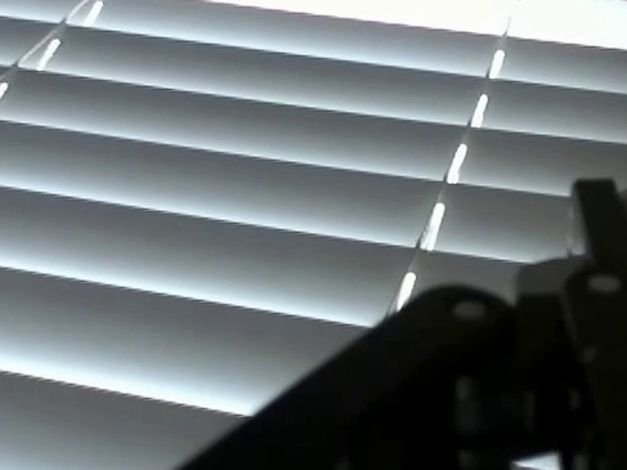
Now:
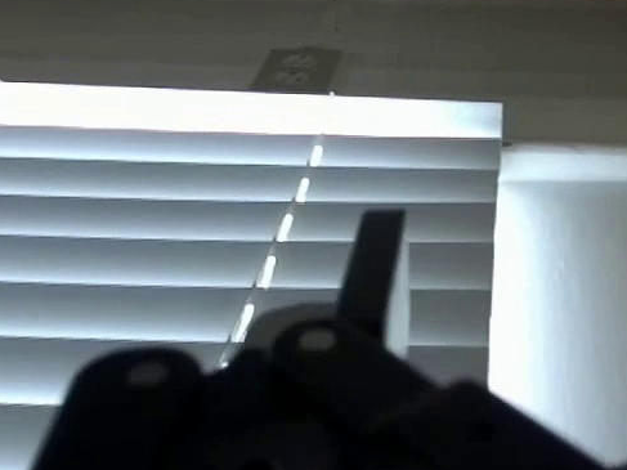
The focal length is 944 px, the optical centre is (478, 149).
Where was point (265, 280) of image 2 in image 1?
[430, 239]
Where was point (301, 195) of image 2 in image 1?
[478, 118]
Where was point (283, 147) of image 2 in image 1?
[456, 49]
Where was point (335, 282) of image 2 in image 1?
[520, 254]
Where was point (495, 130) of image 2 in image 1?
out of view
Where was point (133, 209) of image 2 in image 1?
[272, 118]
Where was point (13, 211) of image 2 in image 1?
[130, 107]
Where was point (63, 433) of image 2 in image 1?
on the gripper
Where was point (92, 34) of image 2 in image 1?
out of view
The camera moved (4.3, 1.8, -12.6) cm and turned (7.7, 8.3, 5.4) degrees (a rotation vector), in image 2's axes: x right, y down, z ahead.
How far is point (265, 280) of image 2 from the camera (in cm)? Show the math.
Same point in image 1: (430, 239)
Lens distortion: small
With the camera's turn undone = (430, 239) rotated by (-7.7, -8.3, -5.4) degrees = (303, 383)
Disparity in y = 383 - 280 = 103 px
Pixels from centre = 383 - 149 = 234 px
Depth = (focal length * move down - pixels from centre * move ahead) / disparity = (944 * 1.8 - 234 * (-12.6)) / 103 = (1699.2 - (-2948.4)) / 103 = 4647.6 / 103 = 45.1 cm
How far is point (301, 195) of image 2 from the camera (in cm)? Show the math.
Same point in image 1: (478, 118)
Lens distortion: small
With the camera's turn undone = (478, 118) rotated by (-7.7, -8.3, -5.4) degrees = (343, 252)
Disparity in y = 252 - 195 = 57 px
Pixels from centre = 252 - 149 = 103 px
Depth = (focal length * move down - pixels from centre * move ahead) / disparity = (944 * 1.8 - 103 * (-12.6)) / 57 = (1699.2 - (-1297.8)) / 57 = 2997 / 57 = 52.6 cm
